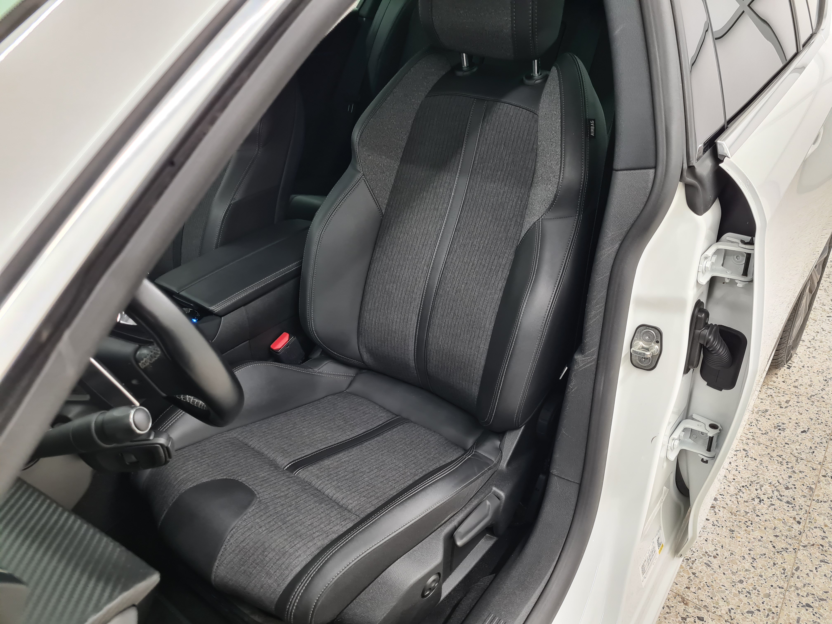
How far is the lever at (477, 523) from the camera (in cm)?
101.2
